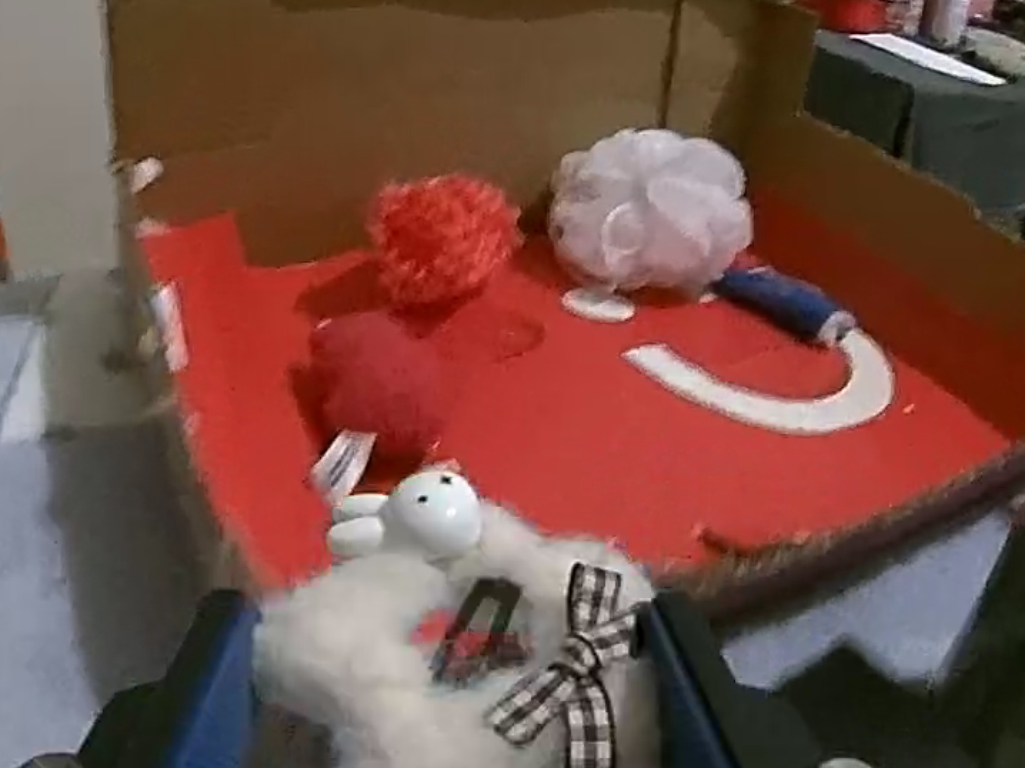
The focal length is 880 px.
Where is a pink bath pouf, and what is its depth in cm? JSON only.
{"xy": [650, 204], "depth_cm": 38.3}
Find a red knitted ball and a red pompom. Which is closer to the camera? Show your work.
Red knitted ball: at (437, 240), depth ~ 33.6 cm
Red pompom: at (376, 374), depth ~ 28.4 cm
Depths: 28.4 < 33.6
Closer to the camera: red pompom
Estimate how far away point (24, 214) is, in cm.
115.1
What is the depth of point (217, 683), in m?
0.098
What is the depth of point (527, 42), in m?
0.393
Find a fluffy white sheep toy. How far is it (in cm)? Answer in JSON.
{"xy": [413, 664], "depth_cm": 11.0}
